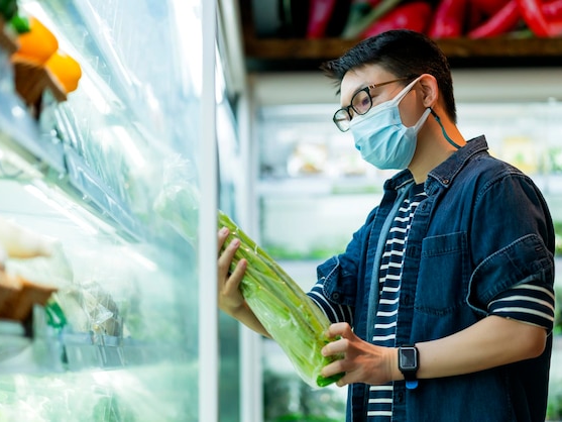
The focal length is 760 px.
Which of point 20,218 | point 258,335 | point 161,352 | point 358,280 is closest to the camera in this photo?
point 20,218

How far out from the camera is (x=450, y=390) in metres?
1.57

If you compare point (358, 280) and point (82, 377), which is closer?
point (82, 377)

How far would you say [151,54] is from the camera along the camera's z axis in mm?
1530

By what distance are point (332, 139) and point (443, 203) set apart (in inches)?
97.0

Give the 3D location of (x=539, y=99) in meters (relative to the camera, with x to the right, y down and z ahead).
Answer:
(1.26, -0.54, 3.73)

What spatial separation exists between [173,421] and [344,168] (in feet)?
8.91

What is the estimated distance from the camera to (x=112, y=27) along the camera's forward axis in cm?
143

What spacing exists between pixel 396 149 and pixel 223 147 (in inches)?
43.1

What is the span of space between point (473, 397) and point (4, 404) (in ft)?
2.94

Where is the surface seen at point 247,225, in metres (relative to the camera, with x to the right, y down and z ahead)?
(-0.16, 0.07, 3.61)

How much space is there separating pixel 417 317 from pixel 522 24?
257 centimetres

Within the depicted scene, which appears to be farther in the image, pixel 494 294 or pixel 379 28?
pixel 379 28

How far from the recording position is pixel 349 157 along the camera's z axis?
402cm

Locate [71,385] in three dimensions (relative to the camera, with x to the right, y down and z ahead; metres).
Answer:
(-0.38, 0.31, 1.36)

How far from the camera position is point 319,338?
1554 mm

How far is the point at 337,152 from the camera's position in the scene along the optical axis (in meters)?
4.09

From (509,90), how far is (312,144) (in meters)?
1.02

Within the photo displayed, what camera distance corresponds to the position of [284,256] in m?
3.85

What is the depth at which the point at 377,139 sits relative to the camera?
5.96 feet

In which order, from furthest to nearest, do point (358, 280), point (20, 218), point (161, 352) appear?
point (358, 280) → point (161, 352) → point (20, 218)

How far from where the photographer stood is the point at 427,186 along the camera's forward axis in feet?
5.62

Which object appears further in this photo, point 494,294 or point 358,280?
point 358,280
